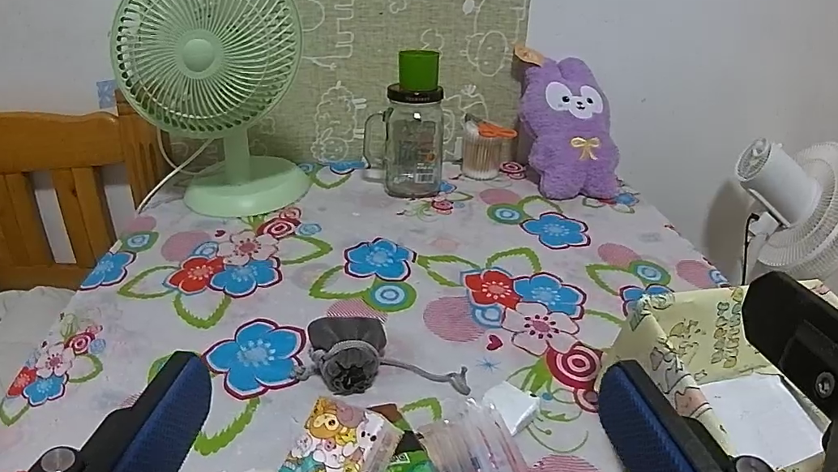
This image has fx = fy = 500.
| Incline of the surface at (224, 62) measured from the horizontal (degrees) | 82° |
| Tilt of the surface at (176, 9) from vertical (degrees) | 5° |
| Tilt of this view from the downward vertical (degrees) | 61° |
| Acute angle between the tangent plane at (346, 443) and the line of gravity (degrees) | 63° |
